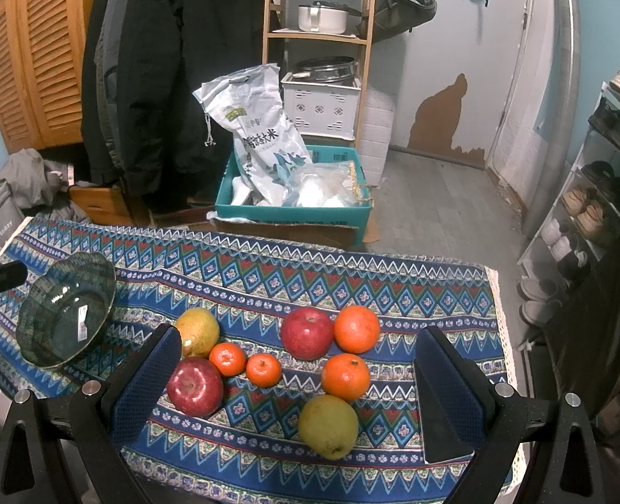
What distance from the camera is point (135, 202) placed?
0.929 m

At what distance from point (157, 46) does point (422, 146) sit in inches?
61.14

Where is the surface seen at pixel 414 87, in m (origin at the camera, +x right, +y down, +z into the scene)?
(0.595, -0.913, 1.330)

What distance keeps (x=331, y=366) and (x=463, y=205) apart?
129.3 centimetres

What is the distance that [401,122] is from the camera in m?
1.505

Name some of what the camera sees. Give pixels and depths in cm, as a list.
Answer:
- red apple [194,387]: 27.5 cm
- yellow pear [197,331]: 32.5 cm
- greenish pear [328,426]: 25.8 cm
- small mandarin [226,359]: 32.6 cm
- patterned tablecloth [264,282]: 45.5 cm

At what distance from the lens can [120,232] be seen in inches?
19.44

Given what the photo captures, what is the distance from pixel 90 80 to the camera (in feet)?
1.616

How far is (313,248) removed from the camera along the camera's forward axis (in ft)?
1.583

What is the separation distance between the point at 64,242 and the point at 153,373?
635 mm

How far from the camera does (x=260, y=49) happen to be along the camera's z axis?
26.15 inches

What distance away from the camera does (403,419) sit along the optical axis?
31.8 cm

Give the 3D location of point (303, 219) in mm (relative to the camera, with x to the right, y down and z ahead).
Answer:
(-14, -73, 629)

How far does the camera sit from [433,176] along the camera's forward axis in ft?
4.835

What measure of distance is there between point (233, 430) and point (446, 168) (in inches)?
68.36

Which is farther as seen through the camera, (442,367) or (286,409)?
(286,409)

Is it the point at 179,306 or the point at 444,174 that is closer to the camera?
the point at 179,306

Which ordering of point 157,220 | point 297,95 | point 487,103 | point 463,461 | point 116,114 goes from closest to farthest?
point 463,461, point 116,114, point 297,95, point 157,220, point 487,103
